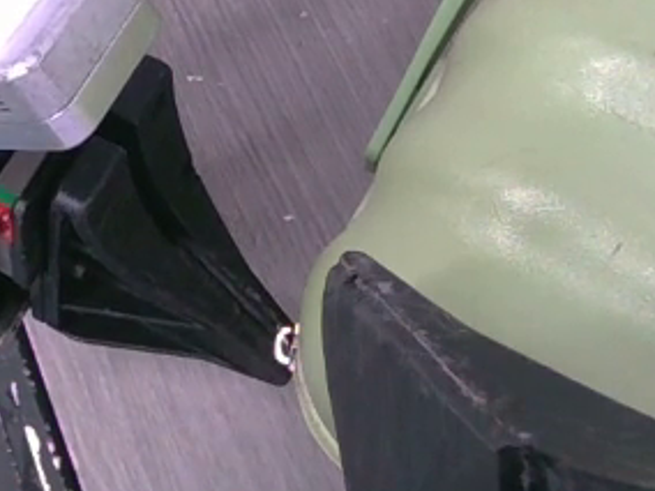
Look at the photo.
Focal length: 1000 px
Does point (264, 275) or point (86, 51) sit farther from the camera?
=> point (264, 275)
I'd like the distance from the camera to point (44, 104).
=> 20.2 cm
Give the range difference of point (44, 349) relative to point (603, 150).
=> 24.5 cm
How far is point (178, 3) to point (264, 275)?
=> 13.6 cm
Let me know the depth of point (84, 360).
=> 43.5 cm
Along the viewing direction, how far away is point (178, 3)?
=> 46.1 cm
